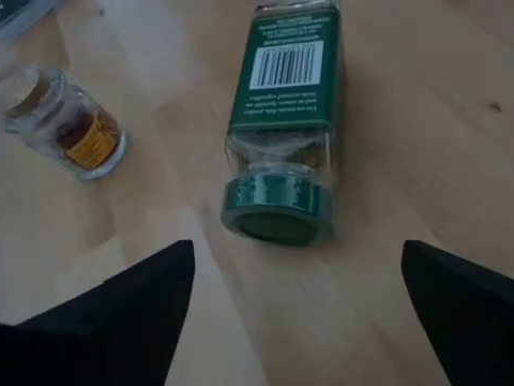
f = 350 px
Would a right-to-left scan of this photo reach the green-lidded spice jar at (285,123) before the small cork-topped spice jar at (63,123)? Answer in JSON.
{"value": "yes"}

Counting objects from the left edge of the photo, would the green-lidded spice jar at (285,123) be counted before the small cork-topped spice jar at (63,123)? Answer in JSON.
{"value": "no"}

